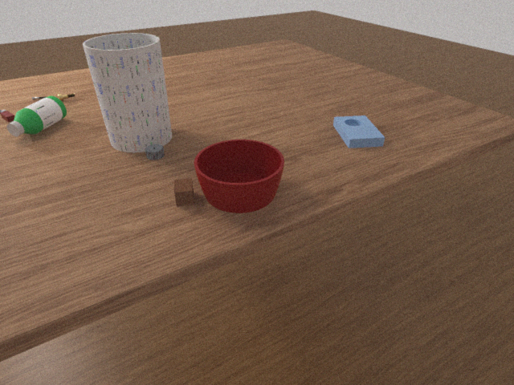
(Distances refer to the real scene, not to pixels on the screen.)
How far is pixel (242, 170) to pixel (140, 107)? about 23.2cm
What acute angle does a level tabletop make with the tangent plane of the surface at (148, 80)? about 89°
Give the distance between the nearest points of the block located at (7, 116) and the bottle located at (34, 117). about 6.8cm
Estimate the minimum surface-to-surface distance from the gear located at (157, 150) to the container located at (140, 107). about 0.9cm
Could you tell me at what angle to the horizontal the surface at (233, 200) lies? about 78°
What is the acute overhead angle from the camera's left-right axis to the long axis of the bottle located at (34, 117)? about 75°
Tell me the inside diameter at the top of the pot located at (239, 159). about 13.8cm
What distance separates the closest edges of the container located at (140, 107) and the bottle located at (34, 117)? about 15.3cm
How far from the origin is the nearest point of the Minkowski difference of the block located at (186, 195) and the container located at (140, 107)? about 17.5cm
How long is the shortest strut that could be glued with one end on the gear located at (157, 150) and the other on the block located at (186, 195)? about 13.1cm
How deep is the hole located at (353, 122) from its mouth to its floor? about 1.0cm
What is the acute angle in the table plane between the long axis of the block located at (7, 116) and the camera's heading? about 50°
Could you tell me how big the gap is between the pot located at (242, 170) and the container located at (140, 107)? about 16.4cm
